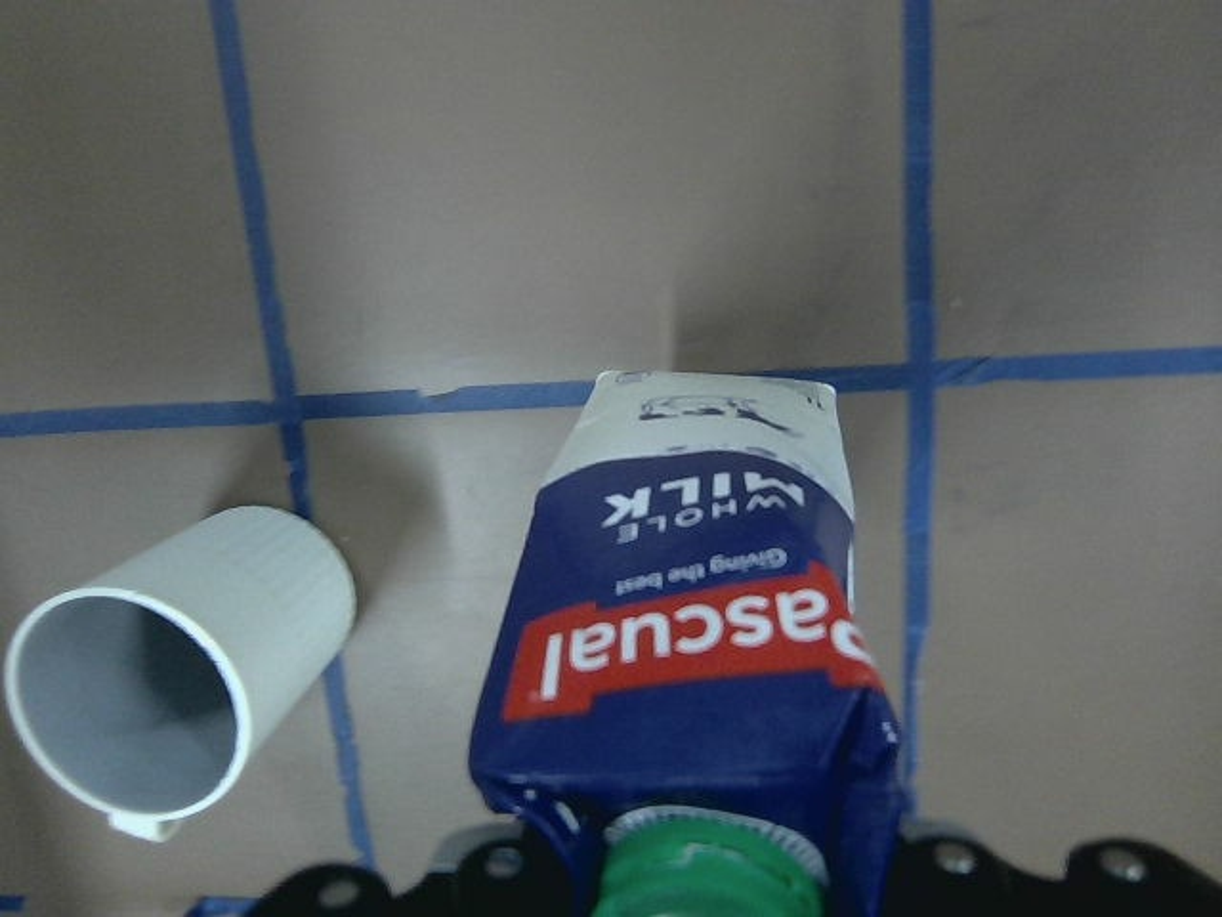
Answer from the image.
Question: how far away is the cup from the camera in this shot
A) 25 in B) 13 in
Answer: B

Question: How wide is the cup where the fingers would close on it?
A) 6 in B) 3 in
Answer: B

